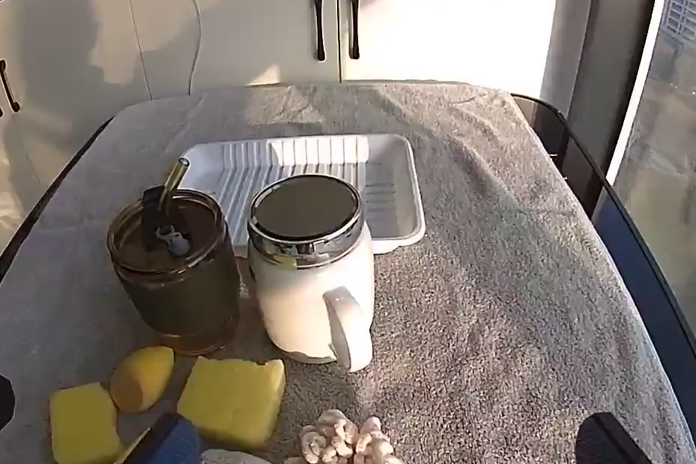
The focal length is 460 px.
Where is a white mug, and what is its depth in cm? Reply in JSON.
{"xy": [310, 256], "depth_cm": 27.4}
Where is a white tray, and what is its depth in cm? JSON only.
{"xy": [231, 172], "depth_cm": 52.2}
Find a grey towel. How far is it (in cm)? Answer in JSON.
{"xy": [506, 331], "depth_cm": 36.6}
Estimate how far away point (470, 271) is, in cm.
41.3
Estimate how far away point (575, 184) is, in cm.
54.5
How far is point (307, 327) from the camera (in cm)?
31.1
